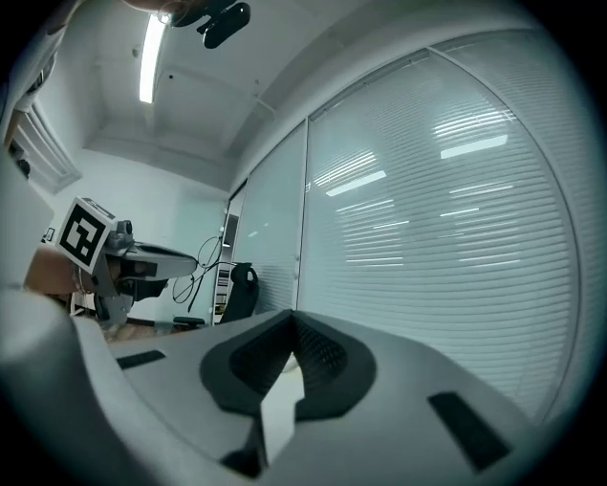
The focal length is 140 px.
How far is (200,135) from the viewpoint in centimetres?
223.1

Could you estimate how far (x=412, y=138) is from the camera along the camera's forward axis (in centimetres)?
42.2

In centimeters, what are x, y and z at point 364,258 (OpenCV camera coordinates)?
(21.8, 5.6, 49.1)

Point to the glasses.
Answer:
(204, 272)

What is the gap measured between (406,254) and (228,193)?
3239 mm

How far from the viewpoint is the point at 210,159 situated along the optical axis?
2.56 metres

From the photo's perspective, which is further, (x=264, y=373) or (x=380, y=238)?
(x=380, y=238)

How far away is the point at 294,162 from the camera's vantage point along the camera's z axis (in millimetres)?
1004

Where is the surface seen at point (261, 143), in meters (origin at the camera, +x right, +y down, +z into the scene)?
(-0.607, -1.428, 1.801)

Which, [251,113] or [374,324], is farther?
[251,113]

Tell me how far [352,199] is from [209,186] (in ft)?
10.03

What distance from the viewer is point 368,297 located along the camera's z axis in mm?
449

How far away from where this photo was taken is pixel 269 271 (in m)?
0.91

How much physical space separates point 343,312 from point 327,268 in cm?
18.8

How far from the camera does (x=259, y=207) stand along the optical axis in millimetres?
1260

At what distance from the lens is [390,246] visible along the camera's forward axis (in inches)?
17.11

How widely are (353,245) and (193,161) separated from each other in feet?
11.44

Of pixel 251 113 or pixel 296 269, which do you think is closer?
pixel 296 269
